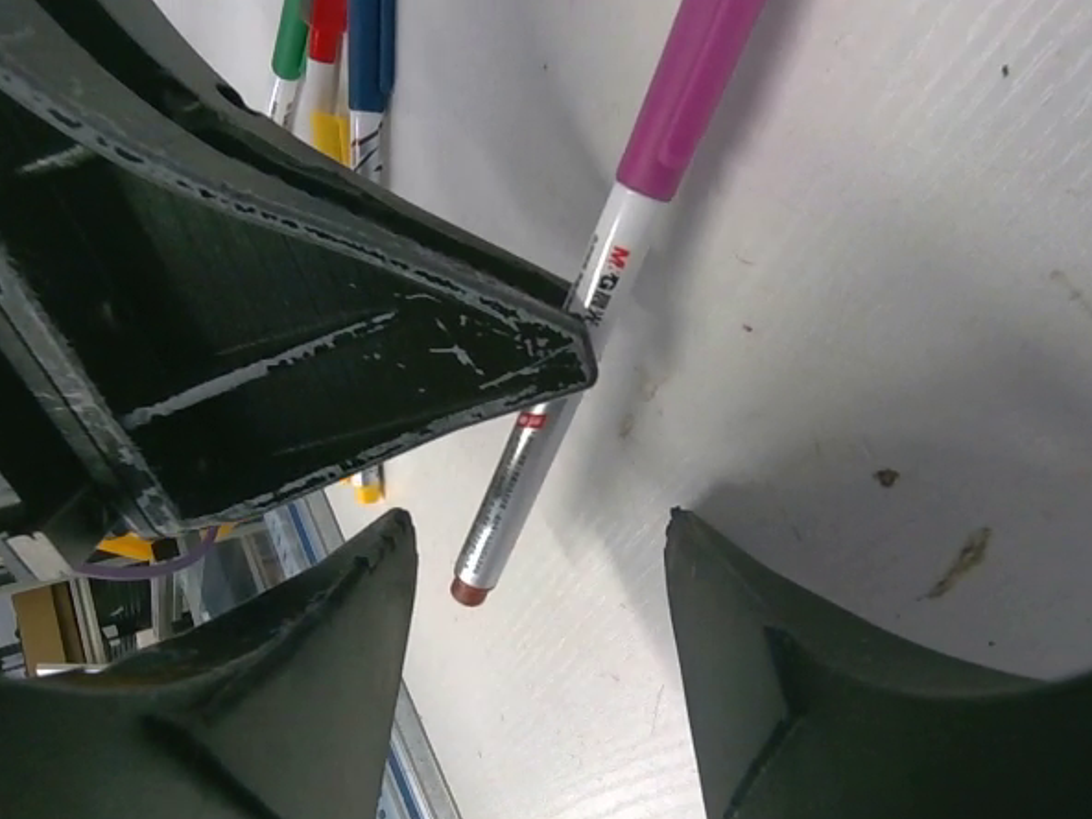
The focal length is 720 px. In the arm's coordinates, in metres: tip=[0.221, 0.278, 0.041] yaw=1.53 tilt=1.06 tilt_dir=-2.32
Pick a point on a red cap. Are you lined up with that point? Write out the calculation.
Red cap: at (327, 23)
Where the gripper would land if it went straight down: (630, 498)
Offset right in the image ≈ -0.137 m
Offset up in the image ≈ 0.124 m
Image right, in the arm's axes = (cos(yaw), sin(yaw)) = (cos(1.53), sin(1.53)) = (0.041, 0.999)
Image up, in the arm's axes = (-sin(yaw), cos(yaw)) = (-0.999, 0.041)
Move = offset right * image right + offset up * image up = -0.137 * (0.041, 0.999) + 0.124 * (-0.999, 0.041) = (-0.129, -0.132) m
Target = tip + move = (0.221, 0.278) + (-0.129, -0.132) = (0.092, 0.146) m
Length of the move = sqrt((-0.129)^2 + (-0.132)^2) = 0.185 m
Lined up (within 0.02 m)? 0.185 >= 0.02, so no
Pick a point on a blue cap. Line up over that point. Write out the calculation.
Blue cap: at (375, 45)
Where the gripper would land if it went straight down: (630, 498)
Offset right in the image ≈ -0.106 m
Offset up in the image ≈ 0.112 m
Image right, in the arm's axes = (cos(yaw), sin(yaw)) = (cos(1.53), sin(1.53)) = (0.041, 0.999)
Image up, in the arm's axes = (-sin(yaw), cos(yaw)) = (-0.999, 0.041)
Move = offset right * image right + offset up * image up = -0.106 * (0.041, 0.999) + 0.112 * (-0.999, 0.041) = (-0.116, -0.101) m
Target = tip + move = (0.221, 0.278) + (-0.116, -0.101) = (0.105, 0.177) m
Length of the move = sqrt((-0.116)^2 + (-0.101)^2) = 0.154 m
Lined up before the move (within 0.02 m)? 0.154 >= 0.02, so no
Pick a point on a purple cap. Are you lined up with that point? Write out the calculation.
Purple cap: at (716, 19)
Where the gripper would land if it went straight down: (630, 498)
Offset right in the image ≈ 0.032 m
Offset up in the image ≈ 0.088 m
Image right, in the arm's axes = (cos(yaw), sin(yaw)) = (cos(1.53), sin(1.53)) = (0.041, 0.999)
Image up, in the arm's axes = (-sin(yaw), cos(yaw)) = (-0.999, 0.041)
Move = offset right * image right + offset up * image up = 0.032 * (0.041, 0.999) + 0.088 * (-0.999, 0.041) = (-0.087, 0.036) m
Target = tip + move = (0.221, 0.278) + (-0.087, 0.036) = (0.134, 0.314) m
Length of the move = sqrt((-0.087)^2 + 0.036^2) = 0.094 m
Lined up (within 0.02 m)? 0.094 >= 0.02, so no
